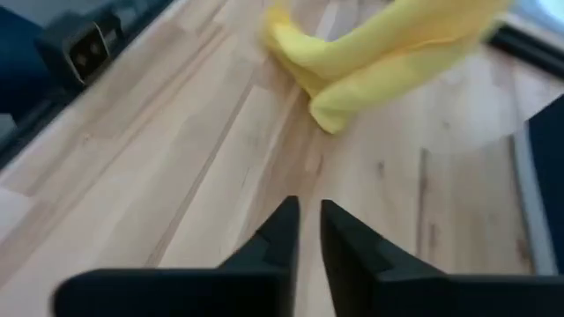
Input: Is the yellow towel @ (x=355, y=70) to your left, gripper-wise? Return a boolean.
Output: false
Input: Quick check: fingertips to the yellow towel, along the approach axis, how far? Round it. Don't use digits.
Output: twenty centimetres
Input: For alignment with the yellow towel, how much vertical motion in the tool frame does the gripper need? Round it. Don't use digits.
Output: up: four centimetres
